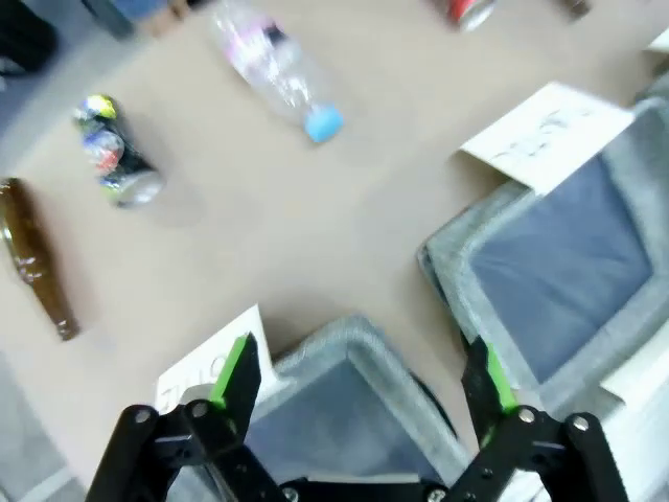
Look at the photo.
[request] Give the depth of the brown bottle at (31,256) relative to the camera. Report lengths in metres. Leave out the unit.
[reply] 0.30
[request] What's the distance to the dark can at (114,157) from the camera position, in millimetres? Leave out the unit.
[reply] 295
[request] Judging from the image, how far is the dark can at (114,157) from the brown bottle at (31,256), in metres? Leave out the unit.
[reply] 0.14
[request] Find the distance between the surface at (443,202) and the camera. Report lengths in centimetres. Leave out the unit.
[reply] 34
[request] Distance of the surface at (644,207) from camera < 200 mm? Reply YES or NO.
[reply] NO
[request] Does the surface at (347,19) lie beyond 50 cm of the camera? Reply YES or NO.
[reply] NO
